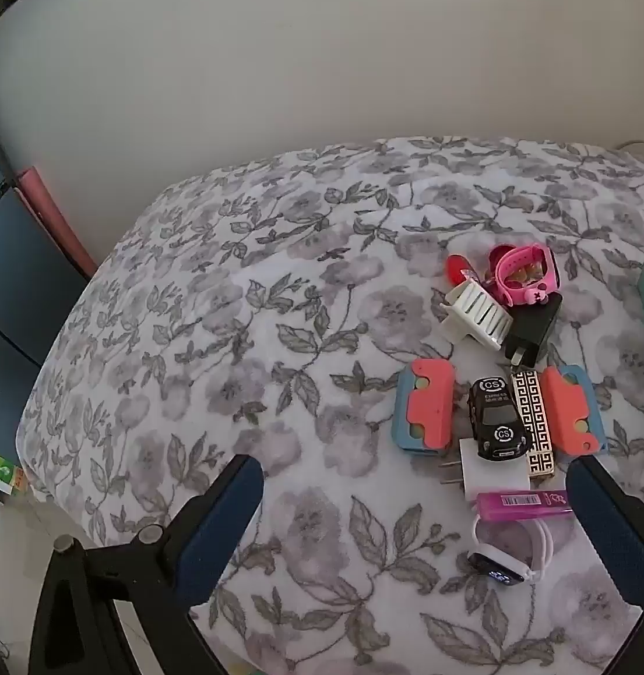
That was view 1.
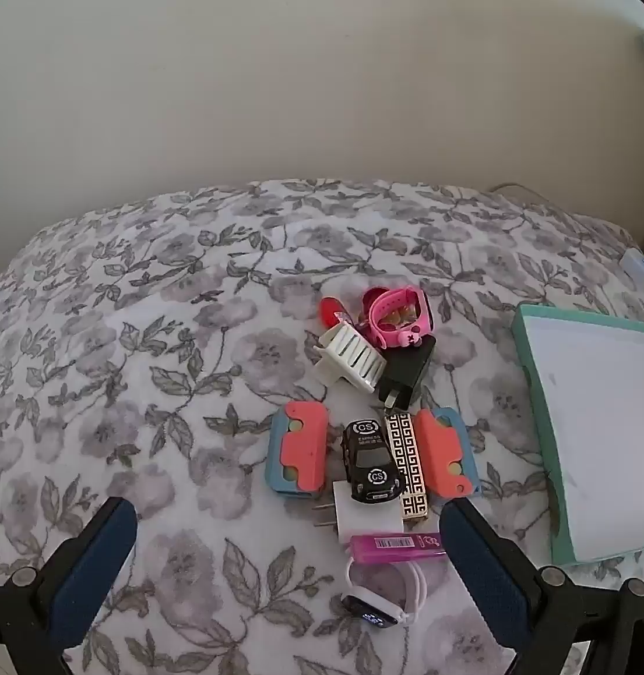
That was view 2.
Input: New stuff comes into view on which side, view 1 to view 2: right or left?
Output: Right
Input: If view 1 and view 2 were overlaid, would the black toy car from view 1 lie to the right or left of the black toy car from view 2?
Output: Right
